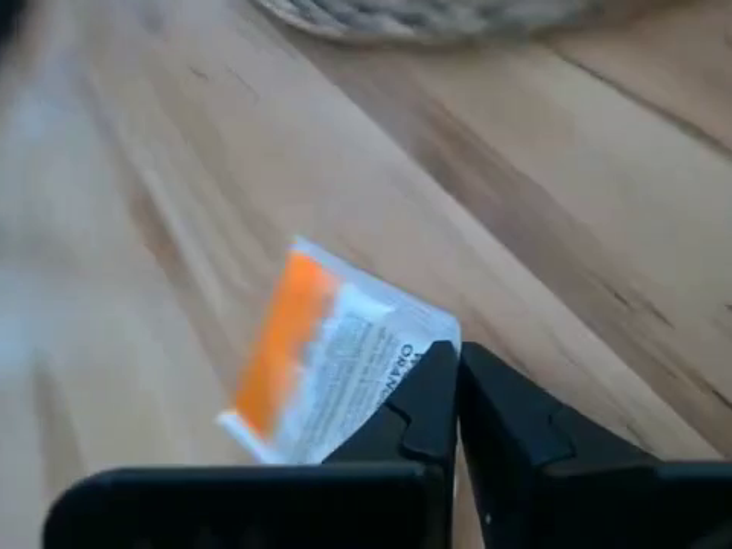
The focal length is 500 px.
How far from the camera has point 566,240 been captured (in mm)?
108

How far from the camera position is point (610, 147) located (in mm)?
106

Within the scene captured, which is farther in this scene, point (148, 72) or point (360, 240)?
point (148, 72)

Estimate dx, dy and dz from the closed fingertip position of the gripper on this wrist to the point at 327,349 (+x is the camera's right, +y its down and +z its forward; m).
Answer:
(-0.033, 0.003, 0.036)

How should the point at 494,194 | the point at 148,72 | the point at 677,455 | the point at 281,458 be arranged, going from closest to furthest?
the point at 677,455, the point at 494,194, the point at 281,458, the point at 148,72

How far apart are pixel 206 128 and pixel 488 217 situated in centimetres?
13.4

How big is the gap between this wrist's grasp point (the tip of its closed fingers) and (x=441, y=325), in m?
0.02

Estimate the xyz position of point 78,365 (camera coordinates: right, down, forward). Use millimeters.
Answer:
(-126, 40, 231)

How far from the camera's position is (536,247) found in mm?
112

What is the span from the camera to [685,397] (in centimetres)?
8.8

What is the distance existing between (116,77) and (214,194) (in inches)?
4.71

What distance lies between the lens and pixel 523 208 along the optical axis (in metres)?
0.12

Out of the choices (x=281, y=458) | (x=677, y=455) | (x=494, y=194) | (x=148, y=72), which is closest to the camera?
(x=677, y=455)

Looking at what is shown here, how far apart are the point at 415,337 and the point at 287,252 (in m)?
0.06

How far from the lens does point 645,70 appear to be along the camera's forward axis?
104mm

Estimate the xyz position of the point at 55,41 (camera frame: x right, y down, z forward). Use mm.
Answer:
(-188, -142, 319)

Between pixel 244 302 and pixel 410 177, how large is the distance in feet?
0.24

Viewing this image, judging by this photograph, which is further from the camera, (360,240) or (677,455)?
(360,240)

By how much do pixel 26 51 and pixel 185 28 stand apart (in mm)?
184

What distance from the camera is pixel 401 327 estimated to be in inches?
5.08

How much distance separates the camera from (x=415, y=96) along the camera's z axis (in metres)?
0.14

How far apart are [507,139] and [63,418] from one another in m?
0.22

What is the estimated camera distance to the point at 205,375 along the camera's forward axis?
0.582 feet

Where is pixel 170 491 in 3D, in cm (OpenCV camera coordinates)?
(-1.3, 1.5, 3.6)

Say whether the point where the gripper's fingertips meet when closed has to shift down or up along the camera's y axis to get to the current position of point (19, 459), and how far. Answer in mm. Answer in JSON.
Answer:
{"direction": "down", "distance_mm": 67}

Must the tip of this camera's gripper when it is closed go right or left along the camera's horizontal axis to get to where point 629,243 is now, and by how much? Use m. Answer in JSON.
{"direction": "right", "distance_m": 0.034}

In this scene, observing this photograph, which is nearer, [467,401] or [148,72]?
[467,401]
